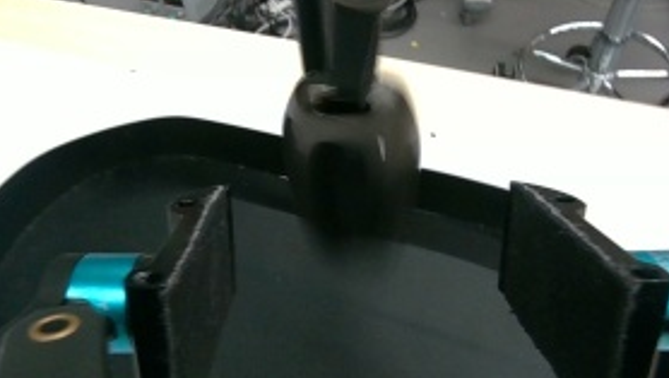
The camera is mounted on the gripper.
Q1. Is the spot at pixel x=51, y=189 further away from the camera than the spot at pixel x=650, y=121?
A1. No

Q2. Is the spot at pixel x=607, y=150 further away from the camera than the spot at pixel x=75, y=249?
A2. Yes

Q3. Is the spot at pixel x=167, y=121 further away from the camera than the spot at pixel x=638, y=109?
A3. No

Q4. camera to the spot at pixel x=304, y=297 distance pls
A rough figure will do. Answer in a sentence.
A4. The distance from the camera to the spot at pixel x=304, y=297 comes out to 232 mm.

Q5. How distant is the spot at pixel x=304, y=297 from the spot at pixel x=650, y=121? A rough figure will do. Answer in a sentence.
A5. The spot at pixel x=650, y=121 and the spot at pixel x=304, y=297 are 233 mm apart.

